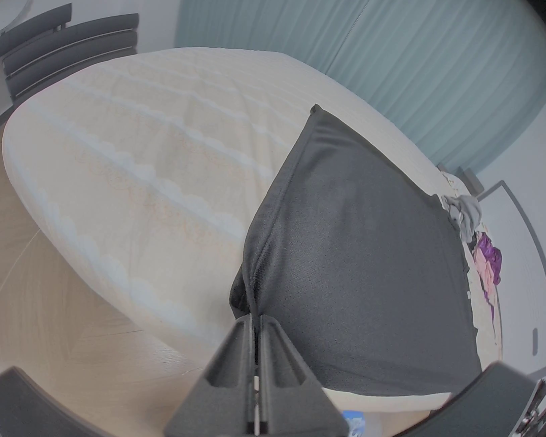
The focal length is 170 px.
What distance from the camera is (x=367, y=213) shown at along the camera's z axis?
0.695 ft

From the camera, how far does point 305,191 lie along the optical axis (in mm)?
181

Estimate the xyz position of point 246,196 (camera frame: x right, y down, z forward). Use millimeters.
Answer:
(-23, -20, 156)

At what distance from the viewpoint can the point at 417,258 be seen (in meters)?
0.238

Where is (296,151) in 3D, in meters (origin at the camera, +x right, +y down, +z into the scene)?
(0.031, -0.087, 0.220)

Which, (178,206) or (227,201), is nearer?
(178,206)

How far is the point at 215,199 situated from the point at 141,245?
0.224 ft

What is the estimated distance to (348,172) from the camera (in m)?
0.240

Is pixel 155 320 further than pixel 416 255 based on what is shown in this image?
No

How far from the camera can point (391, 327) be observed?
5.59 inches

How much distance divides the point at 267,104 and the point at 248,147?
0.147 metres

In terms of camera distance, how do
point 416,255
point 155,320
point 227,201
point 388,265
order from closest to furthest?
point 155,320
point 227,201
point 388,265
point 416,255

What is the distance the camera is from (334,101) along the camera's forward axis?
0.502 metres

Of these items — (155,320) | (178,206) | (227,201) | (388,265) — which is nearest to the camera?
(155,320)

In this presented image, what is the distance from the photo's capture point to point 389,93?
1113 millimetres

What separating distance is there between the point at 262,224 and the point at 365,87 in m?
1.672

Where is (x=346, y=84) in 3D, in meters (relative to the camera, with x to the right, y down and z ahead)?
(0.620, -1.105, 1.205)

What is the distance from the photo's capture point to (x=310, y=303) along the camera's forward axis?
0.401 ft

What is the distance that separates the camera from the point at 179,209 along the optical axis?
0.407 ft

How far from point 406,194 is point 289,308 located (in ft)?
1.128

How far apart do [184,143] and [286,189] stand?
114 mm

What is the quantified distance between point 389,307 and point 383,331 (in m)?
0.028

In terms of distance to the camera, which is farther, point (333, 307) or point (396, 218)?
point (396, 218)
